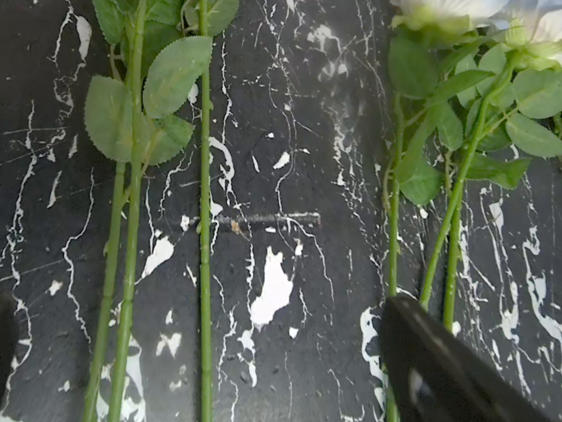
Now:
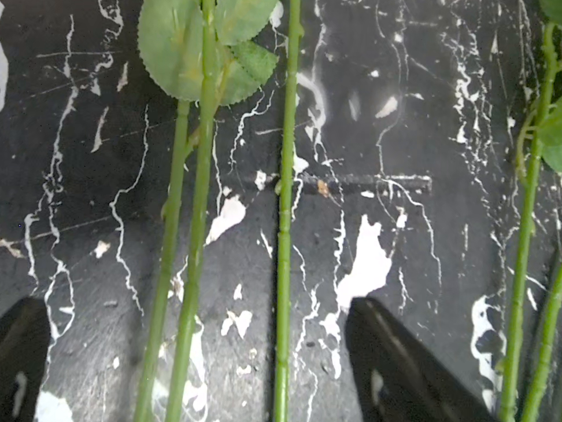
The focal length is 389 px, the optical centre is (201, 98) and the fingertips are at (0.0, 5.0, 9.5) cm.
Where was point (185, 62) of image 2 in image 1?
[121, 132]
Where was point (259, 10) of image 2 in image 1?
[178, 91]
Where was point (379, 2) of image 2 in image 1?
[271, 81]
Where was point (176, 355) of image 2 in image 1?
[115, 372]
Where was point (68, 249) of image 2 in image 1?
[27, 289]
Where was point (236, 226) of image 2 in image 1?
[166, 262]
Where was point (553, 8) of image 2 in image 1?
[398, 81]
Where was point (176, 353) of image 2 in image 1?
[115, 371]
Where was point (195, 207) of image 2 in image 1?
[129, 247]
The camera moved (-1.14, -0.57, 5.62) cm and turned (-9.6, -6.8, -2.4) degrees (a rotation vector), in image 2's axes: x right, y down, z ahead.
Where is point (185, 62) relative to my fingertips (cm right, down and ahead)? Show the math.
In image 1: (121, 132)
Lens distortion: small
With the camera's turn undone = (121, 132) rotated by (9.6, 6.8, 2.4) degrees = (168, 64)
Shift in x = 168 - 185 = -17 px
Pixels from centre = 168 - 201 = -33 px
Depth = (focal length * move right - pixels from centre * move ahead) / shift = (389 * (-1.14) - (-33) * 5.62) / (-17) = (-443.46 - (-185.46)) / (-17) = -258 / (-17) = 15.2 cm
Right of the camera = (x - centre x) * depth / focal length = (185 - 201) * 15.2 / 389 = -0.6 cm
Down from the camera = (y - centre y) * depth / focal length = (62 - 98) * 15.2 / 389 = -1.4 cm
Offset = (right, down, depth) - fingertips = (-0.6, -1.4, 15.2) - (0.0, 5.0, 9.5) = (-0.6, -6.4, 5.7) cm
Would the fingertips close on that exact spot? no
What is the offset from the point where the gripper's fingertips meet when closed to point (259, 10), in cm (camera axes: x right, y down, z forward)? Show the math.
In image 1: (178, 91)
Lens distortion: small
With the camera's turn undone = (178, 91) rotated by (9.6, 6.8, 2.4) degrees = (226, 25)
Shift in x = 226 - 259 = -33 px
Pixels from centre = 226 - 201 = 25 px
Depth = (focal length * move right - pixels from centre * move ahead) / shift = (389 * (-1.14) - 25 * 5.62) / (-33) = (-443.46 - 140.5) / (-33) = -583.96 / (-33) = 17.7 cm
Right of the camera: about 2.6 cm
Down from the camera: about -3.8 cm
Offset = (right, down, depth) - fingertips = (2.6, -3.8, 17.7) - (0.0, 5.0, 9.5) = (2.6, -8.8, 8.2) cm
Would the fingertips close on that exact spot? no
